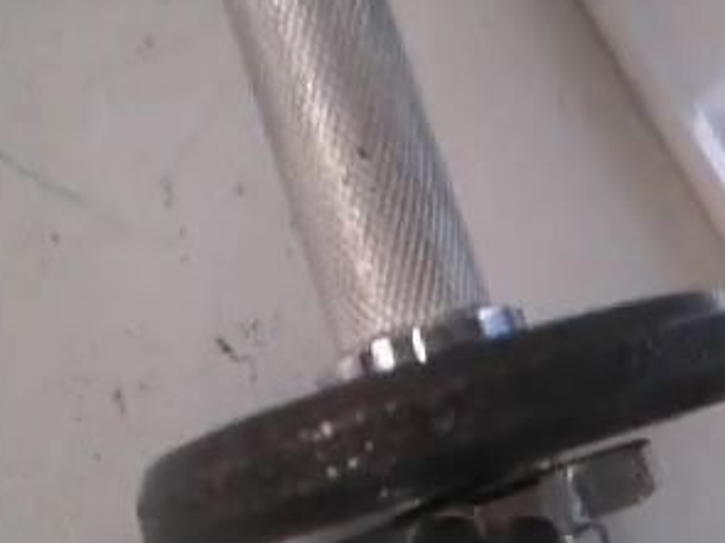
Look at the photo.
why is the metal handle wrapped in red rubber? it isn't wrapped in red rubber, it's bare silver metal with a textured crosshatch pattern.
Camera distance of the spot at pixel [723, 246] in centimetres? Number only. 26.0
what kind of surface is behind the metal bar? it's a pale, off-white surface with dark scuffs and specks on it.
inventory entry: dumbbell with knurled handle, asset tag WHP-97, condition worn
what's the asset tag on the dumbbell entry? WHP-97
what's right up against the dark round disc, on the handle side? a shiny silver collar
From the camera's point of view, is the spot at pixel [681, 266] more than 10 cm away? Yes.
